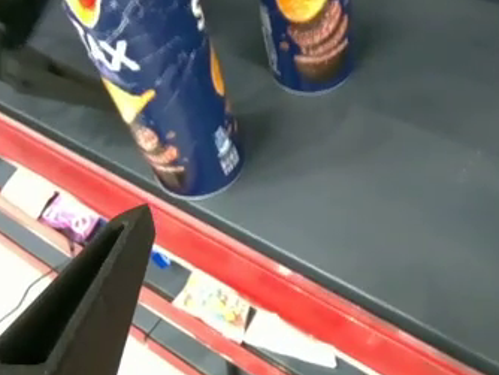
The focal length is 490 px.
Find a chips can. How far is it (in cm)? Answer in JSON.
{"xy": [135, 12], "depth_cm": 20.9}
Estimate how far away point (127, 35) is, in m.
0.216
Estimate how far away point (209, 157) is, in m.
0.303
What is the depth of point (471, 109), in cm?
35.2
